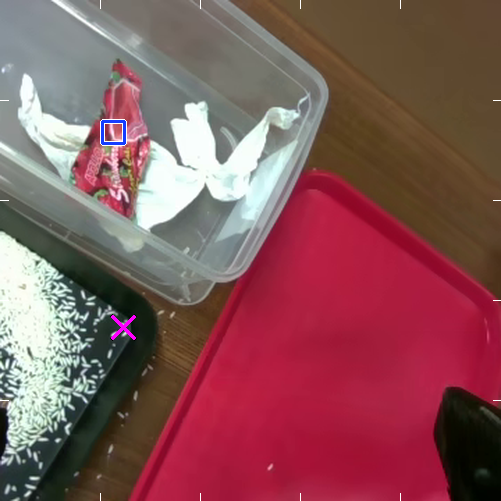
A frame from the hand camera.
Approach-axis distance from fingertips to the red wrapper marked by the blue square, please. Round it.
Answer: 28 centimetres.
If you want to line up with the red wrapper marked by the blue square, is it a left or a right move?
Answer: Left.
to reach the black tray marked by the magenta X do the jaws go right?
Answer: No.
